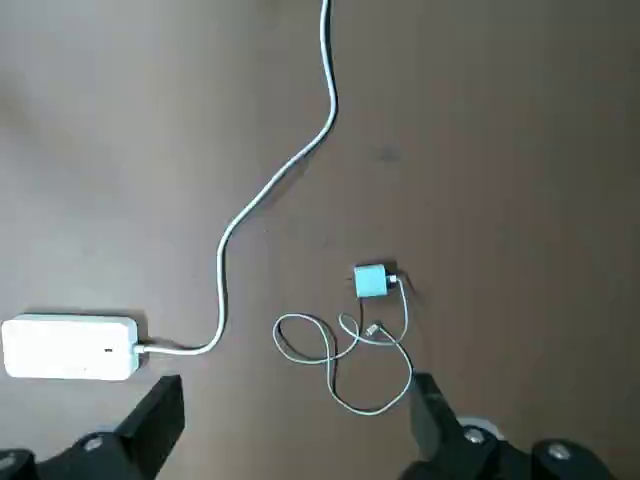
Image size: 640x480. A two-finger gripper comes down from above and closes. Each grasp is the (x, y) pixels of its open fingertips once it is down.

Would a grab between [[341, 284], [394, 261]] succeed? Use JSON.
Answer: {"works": true}

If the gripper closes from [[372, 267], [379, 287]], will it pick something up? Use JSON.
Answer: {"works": false, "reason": "too_narrow"}

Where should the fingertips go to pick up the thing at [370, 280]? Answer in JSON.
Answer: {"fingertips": [[375, 256], [379, 297]]}

